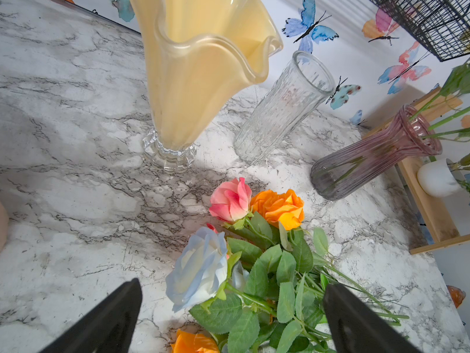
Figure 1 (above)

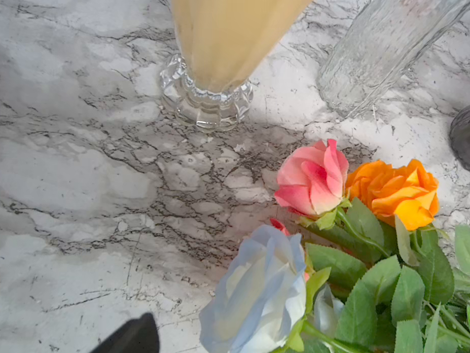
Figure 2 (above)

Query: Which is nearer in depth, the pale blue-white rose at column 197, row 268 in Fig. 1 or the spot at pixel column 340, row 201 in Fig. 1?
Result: Pretty sure it's the pale blue-white rose at column 197, row 268 in Fig. 1.
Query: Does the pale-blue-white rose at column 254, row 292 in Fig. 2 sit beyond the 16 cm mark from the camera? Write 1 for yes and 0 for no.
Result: 1
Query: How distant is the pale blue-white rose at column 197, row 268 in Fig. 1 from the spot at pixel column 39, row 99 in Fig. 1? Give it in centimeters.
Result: The distance is about 32.7 cm.
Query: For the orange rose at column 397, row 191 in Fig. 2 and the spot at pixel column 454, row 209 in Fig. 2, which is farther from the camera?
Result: I'd go with the spot at pixel column 454, row 209 in Fig. 2.
